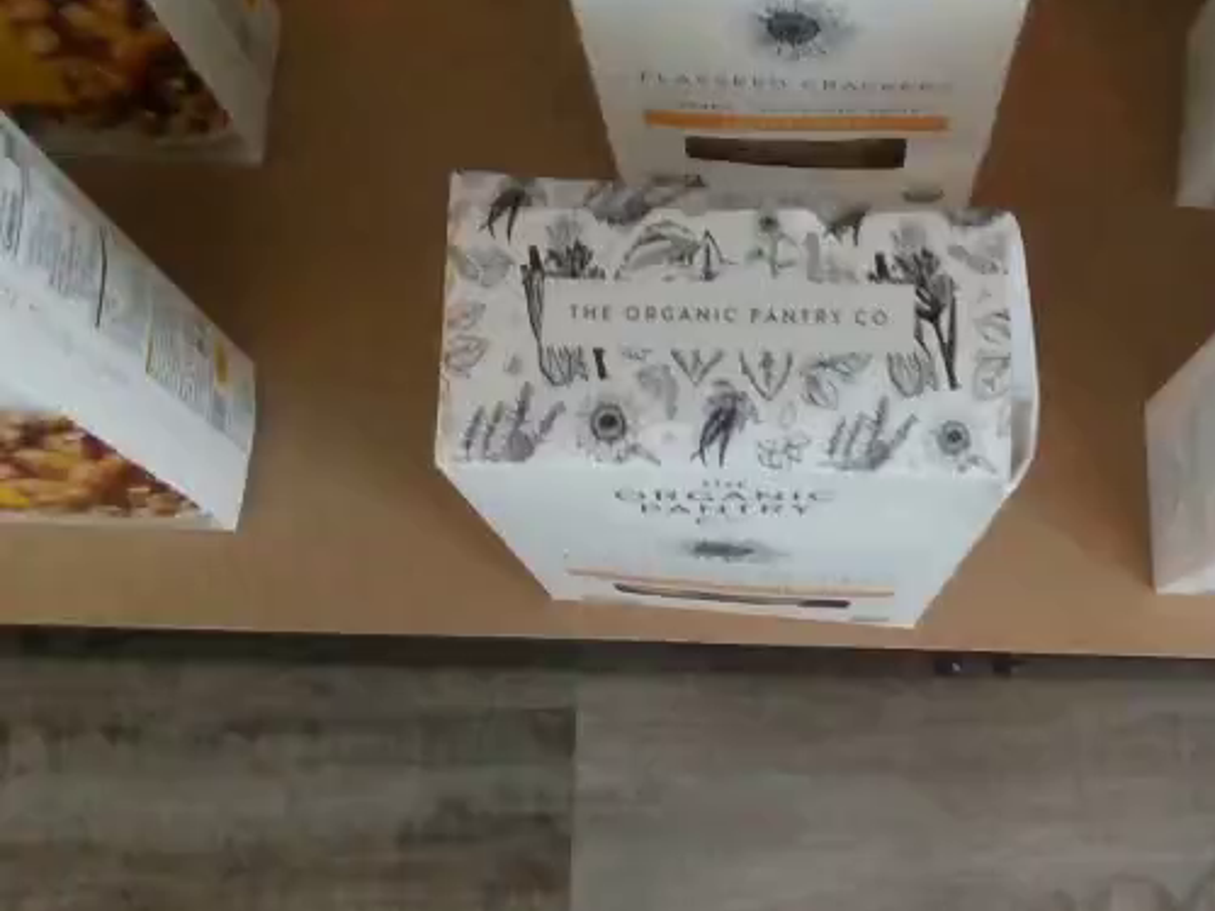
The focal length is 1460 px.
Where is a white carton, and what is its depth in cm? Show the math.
Position in the image: (710, 409)
Edges: (444, 377), (1033, 426)
Span in pixels = sqrt((1033 - 444)**2 + (426 - 377)**2) = 591 px
Physical span ~ 12.3 cm
Distance from the camera = focal length * physical span / span in pixels = 1460 * 12.3 / 591 = 30.4 cm
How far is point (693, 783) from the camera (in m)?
0.540
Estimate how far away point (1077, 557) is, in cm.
48.8
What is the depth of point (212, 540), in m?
0.479
